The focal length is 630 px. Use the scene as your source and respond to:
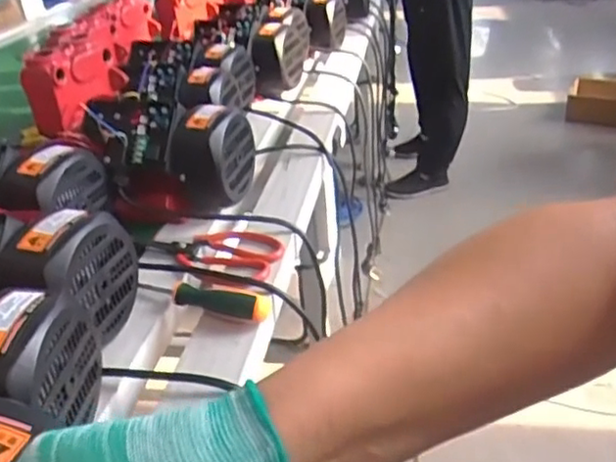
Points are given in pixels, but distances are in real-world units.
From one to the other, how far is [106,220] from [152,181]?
0.569ft

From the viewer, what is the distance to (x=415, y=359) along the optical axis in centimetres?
28.6

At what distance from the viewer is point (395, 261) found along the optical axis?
1.857 m

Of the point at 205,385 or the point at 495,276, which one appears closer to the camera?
the point at 495,276

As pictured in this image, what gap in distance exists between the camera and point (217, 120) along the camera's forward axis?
73.7cm

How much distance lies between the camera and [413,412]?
0.950ft

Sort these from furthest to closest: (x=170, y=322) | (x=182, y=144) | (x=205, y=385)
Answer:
(x=182, y=144)
(x=170, y=322)
(x=205, y=385)

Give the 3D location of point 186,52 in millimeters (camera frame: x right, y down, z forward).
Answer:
(-195, -286, 999)

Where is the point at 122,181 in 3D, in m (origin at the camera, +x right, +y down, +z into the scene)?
(-0.213, -0.057, 0.724)

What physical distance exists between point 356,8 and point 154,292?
4.396ft

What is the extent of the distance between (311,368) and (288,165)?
2.113 feet

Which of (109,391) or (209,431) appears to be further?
(109,391)

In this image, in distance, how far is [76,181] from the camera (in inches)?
27.40

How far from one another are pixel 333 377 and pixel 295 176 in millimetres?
659

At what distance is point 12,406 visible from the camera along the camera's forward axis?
357 mm

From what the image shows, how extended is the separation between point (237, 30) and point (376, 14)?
26.17 inches

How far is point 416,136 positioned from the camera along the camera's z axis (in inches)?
94.42

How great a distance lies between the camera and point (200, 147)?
73.5 centimetres

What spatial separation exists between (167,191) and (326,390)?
1.655 ft

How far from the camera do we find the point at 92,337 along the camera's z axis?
493mm

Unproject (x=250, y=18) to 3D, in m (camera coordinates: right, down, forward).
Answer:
(-0.108, -0.396, 1.156)

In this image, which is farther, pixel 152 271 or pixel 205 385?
pixel 152 271

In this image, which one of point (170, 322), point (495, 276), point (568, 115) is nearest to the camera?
point (495, 276)
